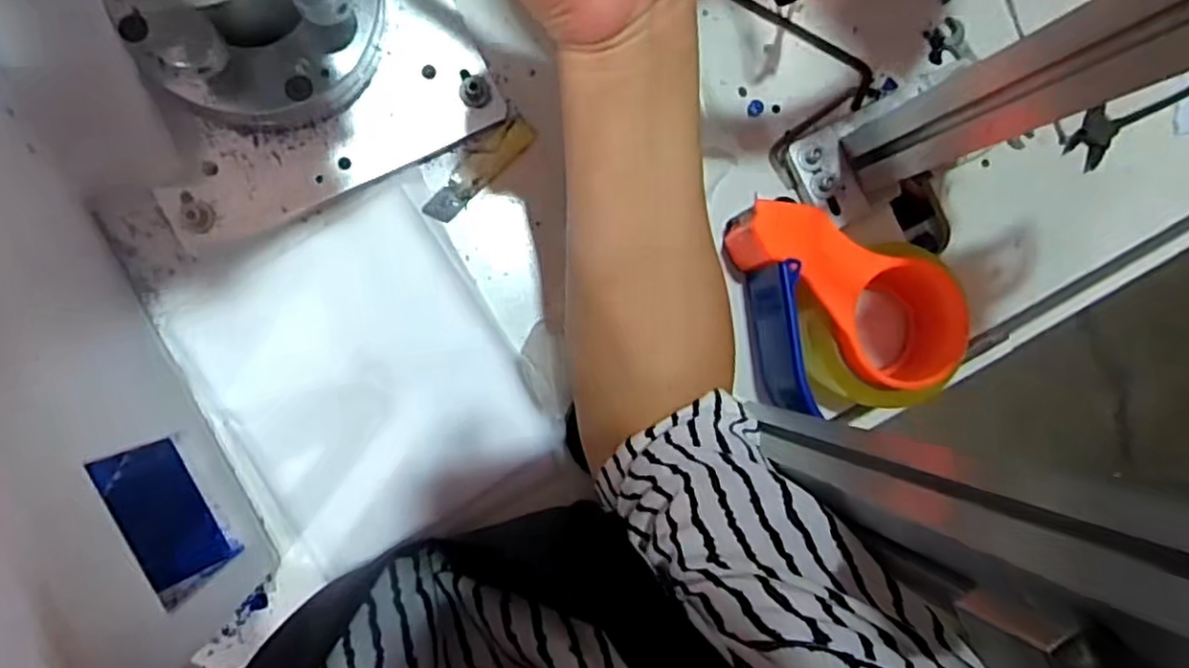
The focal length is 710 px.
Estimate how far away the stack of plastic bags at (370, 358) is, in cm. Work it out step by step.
Edges: (336, 209), (505, 518)
Physical size ~ 21.3 cm
Size in pixels = sqrt((505 - 336)**2 + (518 - 209)**2) = 352 px
Depth = focal length * physical size / size in pixels = 710 * 21.3 / 352 = 43.0 cm
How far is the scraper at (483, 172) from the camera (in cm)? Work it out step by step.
Edges: (424, 214), (526, 119)
Physical size ~ 8.8 cm
Size in pixels = sqrt((526 - 424)**2 + (214 - 119)**2) = 139 px
Depth = focal length * physical size / size in pixels = 710 * 8.8 / 139 = 44.9 cm
